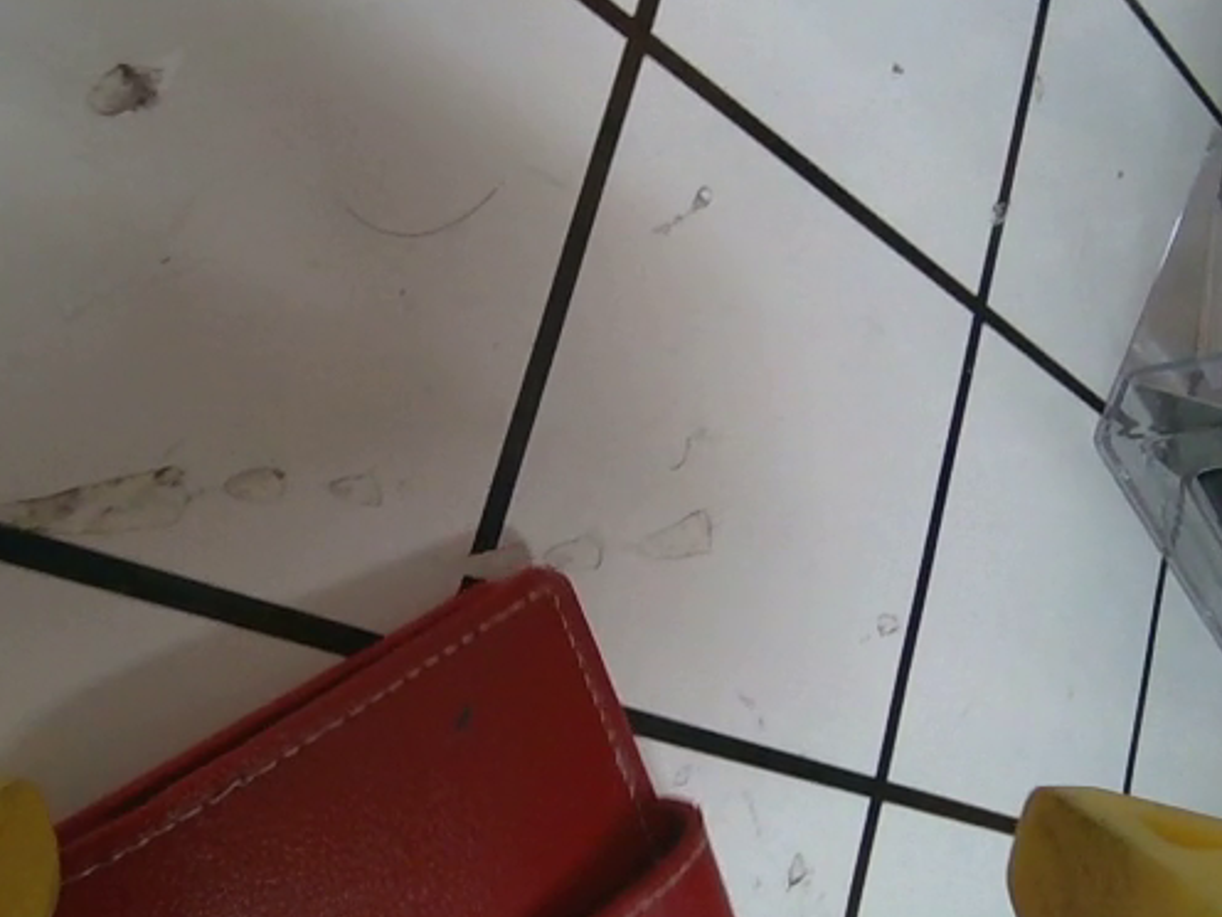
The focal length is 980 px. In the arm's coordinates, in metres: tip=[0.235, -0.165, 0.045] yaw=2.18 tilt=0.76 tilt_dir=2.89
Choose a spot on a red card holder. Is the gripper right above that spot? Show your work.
Red card holder: at (427, 859)
Where the gripper would land: (395, 765)
Gap right in the image ≈ 0.004 m
Gap up in the image ≈ -0.012 m
Image right, in the arm's axes = (cos(yaw), sin(yaw)) = (cos(2.18), sin(2.18)) = (-0.572, 0.820)
Image up, in the arm's axes = (-sin(yaw), cos(yaw)) = (-0.820, -0.572)
Move = gap right × image right + gap up × image up = 0.004 × (-0.572, 0.820) + (-0.012) × (-0.820, -0.572) = (0.008, 0.010) m
Goal = tip + move = (0.235, -0.165) + (0.008, 0.010) = (0.243, -0.155) m
Length of the move = √(0.008² + 0.010²) = 0.013 m
Lined up (within 0.02 m)? 0.013 < 0.02, so yes
